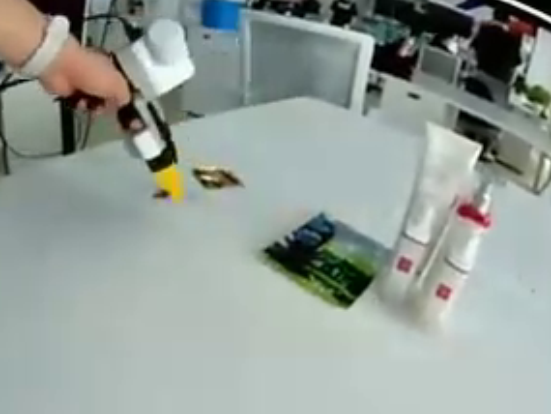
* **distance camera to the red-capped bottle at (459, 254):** 36.3cm.
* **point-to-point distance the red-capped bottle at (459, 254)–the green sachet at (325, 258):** 16.1cm.
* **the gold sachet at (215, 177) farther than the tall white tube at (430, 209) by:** 21.6cm.
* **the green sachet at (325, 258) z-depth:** 46.9cm.
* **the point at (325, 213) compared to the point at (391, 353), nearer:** The point at (391, 353).
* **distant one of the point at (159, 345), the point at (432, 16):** The point at (432, 16).
